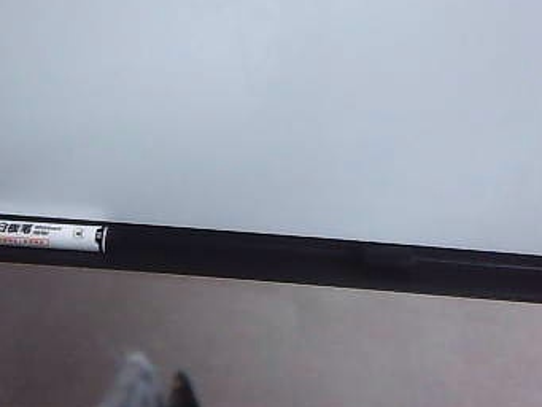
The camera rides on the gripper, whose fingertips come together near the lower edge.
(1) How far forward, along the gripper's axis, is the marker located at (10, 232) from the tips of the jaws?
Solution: 28.3 cm
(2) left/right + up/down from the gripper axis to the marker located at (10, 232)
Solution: left by 12.7 cm; down by 19.8 cm
